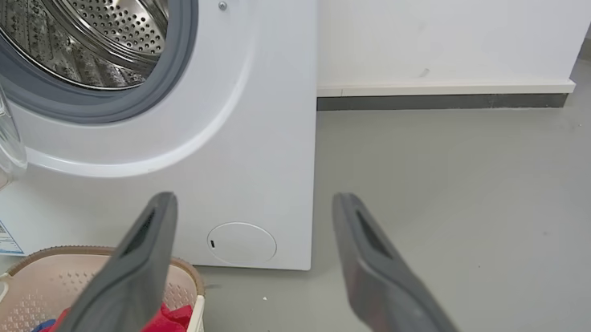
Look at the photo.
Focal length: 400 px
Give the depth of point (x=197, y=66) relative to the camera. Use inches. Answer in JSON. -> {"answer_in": 18.4}
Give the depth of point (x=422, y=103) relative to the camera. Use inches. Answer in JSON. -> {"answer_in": 44.8}
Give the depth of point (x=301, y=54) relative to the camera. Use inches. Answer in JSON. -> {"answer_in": 17.1}
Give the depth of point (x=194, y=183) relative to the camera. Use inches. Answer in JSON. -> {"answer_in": 21.8}
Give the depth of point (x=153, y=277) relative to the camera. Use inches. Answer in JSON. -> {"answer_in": 3.3}
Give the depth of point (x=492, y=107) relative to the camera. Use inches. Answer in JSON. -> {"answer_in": 45.0}
